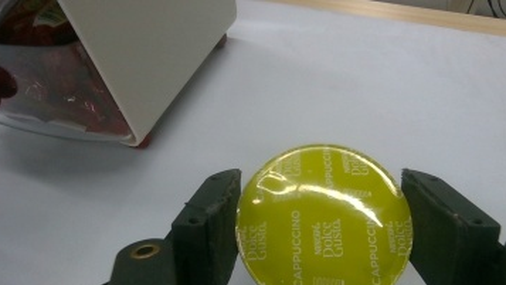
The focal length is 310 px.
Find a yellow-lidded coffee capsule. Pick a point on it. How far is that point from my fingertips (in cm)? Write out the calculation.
Where the fingertips would meet: at (317, 188), depth ≈ 11.2 cm
Yellow-lidded coffee capsule: at (325, 223), depth ≈ 8.7 cm
Forward = object depth - fingertip depth = 8.7 - 11.2 = -2.5 cm
Right of the fingertips ≈ 0.0 cm
Down from the fingertips ≈ 0.9 cm
Distance = √(forward² + right² + down²) = √((-2.5)² + 0.0² + 0.9²) = 2.7 cm
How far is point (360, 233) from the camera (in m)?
0.087
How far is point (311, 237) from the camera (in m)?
0.086
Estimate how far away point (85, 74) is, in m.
0.140
